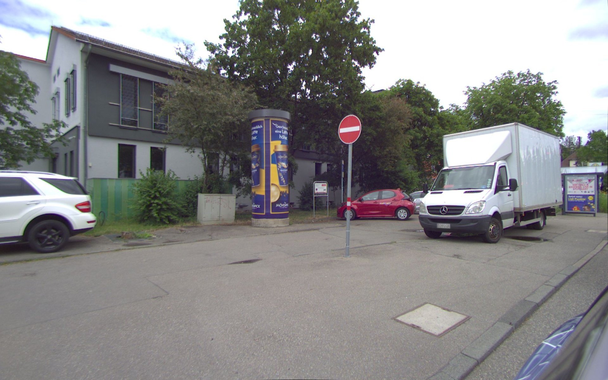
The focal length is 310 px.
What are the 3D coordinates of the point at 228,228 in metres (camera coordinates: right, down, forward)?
(-2.45, 1.38, 10.76)

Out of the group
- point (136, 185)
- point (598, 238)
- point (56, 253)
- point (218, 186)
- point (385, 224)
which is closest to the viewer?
point (56, 253)

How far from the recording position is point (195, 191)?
45.8 ft

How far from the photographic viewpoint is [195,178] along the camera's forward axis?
1443 centimetres

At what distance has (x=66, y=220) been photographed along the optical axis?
7527mm

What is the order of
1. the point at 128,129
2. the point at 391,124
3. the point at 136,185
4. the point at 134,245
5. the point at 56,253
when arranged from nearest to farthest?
the point at 56,253, the point at 134,245, the point at 136,185, the point at 128,129, the point at 391,124

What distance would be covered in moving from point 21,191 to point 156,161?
14753 millimetres

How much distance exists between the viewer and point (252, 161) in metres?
11.8

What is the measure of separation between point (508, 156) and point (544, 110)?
133 ft

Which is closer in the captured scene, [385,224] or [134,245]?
[134,245]

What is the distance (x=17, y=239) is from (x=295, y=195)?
701 inches

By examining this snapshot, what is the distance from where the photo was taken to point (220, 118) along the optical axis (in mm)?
11095

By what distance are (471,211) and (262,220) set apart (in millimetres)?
6689

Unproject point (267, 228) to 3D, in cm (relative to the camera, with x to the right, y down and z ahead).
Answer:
(-111, 139, 1081)

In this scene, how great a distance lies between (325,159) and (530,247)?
15013mm

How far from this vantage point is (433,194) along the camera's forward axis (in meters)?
9.37

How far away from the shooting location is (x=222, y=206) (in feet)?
42.0

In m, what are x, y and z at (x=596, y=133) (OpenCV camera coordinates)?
(65.77, -11.20, 69.79)

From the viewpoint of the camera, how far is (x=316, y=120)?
1580 centimetres

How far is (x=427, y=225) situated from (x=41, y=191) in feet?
32.2

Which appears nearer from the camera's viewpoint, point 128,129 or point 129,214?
point 129,214

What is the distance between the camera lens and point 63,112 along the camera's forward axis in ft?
55.9

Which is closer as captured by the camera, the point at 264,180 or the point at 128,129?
the point at 264,180
